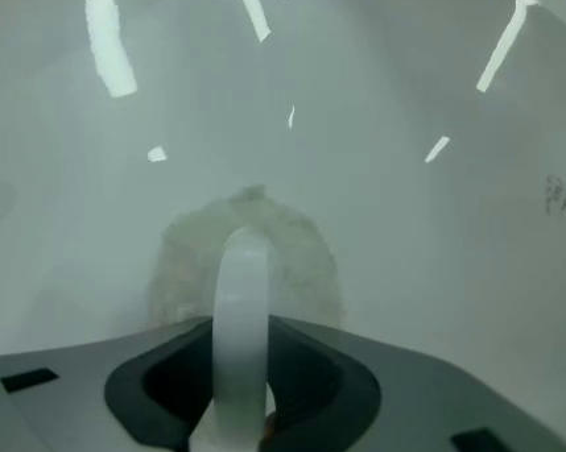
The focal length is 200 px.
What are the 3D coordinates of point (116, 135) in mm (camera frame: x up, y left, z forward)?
(68, 123, 110)

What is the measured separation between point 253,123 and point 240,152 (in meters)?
0.02

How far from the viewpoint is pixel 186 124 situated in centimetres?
12.3

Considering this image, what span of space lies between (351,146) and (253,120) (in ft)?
0.26

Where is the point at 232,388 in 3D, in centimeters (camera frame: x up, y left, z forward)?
(-8.4, 2.3, 8.5)

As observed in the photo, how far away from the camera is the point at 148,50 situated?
0.354 ft

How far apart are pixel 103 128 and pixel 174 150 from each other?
6.5cm

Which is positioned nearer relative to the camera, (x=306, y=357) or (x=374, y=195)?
(x=306, y=357)

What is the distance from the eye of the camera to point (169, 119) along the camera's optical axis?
120 millimetres

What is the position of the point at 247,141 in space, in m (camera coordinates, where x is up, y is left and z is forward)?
(0.061, 0.025, 0.134)

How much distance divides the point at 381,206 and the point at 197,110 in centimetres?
16.5

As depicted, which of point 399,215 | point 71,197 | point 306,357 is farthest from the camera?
point 399,215

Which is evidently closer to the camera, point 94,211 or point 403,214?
point 94,211

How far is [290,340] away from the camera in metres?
0.08

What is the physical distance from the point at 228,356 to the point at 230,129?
14.3cm

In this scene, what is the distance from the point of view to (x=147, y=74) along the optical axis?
111mm

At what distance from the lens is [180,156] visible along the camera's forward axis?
0.408 feet

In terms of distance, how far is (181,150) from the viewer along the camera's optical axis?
0.408 feet

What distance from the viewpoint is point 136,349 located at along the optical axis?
2.25 inches

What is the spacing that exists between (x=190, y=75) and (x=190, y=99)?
0.02 meters

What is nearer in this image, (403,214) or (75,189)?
(75,189)

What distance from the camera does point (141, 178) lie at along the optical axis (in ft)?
0.39

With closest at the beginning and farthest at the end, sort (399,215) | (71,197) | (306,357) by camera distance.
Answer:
(306,357), (71,197), (399,215)
